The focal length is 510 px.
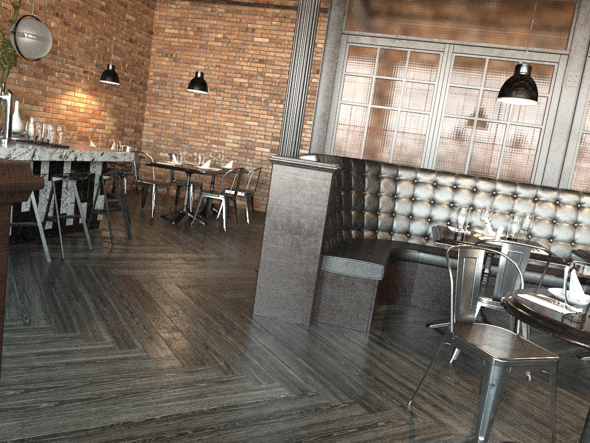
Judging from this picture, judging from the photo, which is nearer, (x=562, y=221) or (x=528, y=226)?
(x=528, y=226)

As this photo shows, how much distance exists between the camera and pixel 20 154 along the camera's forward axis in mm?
4232

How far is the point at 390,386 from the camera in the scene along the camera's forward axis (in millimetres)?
2850

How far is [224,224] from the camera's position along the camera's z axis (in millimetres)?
6831

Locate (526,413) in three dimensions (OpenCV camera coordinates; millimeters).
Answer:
(1249, 1034, 2758)

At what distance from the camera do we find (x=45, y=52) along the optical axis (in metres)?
4.60

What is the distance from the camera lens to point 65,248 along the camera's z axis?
15.6 feet

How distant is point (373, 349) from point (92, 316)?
1813 mm

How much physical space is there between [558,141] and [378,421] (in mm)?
3761

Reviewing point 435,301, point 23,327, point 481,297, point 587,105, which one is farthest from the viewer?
point 587,105

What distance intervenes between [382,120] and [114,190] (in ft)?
17.3

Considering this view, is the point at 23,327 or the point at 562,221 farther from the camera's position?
the point at 562,221

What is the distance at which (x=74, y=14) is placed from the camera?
7.34 meters

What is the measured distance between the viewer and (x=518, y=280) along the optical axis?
3160 millimetres

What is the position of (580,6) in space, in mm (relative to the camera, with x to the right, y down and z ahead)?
(2671, -2008, 4780)

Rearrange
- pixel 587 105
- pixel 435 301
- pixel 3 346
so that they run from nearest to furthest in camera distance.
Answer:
pixel 3 346
pixel 435 301
pixel 587 105

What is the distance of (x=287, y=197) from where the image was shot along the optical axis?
3.55 metres

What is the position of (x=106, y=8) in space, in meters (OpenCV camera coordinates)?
(-2.96, -3.35, 8.04)

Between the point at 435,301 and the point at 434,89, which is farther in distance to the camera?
the point at 434,89

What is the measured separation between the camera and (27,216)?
472 cm

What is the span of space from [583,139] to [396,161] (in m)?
1.79

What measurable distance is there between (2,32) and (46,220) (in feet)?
9.26

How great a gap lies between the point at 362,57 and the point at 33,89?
4.45 metres
